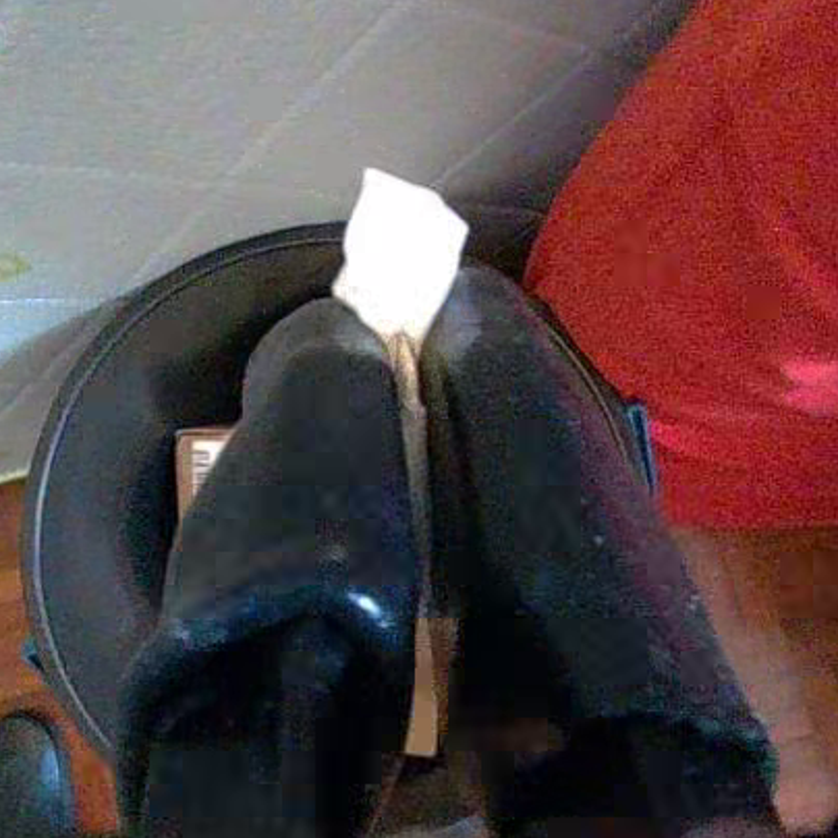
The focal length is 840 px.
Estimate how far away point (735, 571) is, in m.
0.683
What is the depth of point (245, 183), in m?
0.337
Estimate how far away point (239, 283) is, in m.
0.402
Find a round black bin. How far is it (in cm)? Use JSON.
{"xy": [88, 523], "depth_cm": 43.0}
